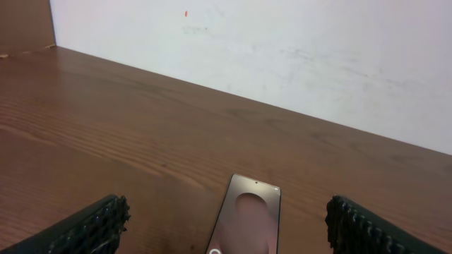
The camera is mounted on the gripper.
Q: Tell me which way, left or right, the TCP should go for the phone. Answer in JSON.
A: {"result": "right"}
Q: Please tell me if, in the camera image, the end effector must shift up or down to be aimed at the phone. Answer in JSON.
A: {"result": "down"}
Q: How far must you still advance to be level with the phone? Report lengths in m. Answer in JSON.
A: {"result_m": 0.120}
